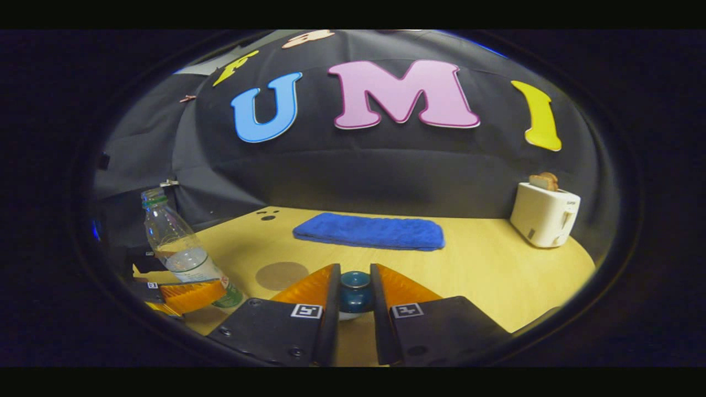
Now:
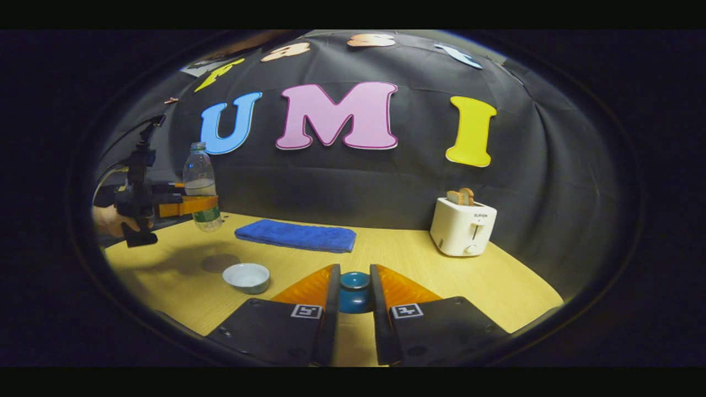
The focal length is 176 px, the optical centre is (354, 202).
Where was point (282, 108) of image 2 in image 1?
[334, 85]
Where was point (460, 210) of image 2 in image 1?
[556, 197]
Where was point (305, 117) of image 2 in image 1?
[367, 92]
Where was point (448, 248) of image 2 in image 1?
[539, 239]
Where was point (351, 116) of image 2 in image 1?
[421, 91]
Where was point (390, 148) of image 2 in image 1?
[473, 127]
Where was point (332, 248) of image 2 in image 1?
[422, 246]
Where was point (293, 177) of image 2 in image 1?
[360, 161]
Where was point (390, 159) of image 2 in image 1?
[472, 139]
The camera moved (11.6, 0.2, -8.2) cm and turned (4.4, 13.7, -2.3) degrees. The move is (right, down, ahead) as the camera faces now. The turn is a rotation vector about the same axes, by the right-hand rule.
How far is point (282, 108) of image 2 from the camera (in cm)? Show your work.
Match in image 1: (334, 85)
Lens distortion: too large to triangulate
Depth by eye ≈ 52.3 cm
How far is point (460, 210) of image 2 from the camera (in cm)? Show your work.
Match in image 1: (556, 197)
Lens distortion: too large to triangulate
Depth by eye ≈ 35.9 cm
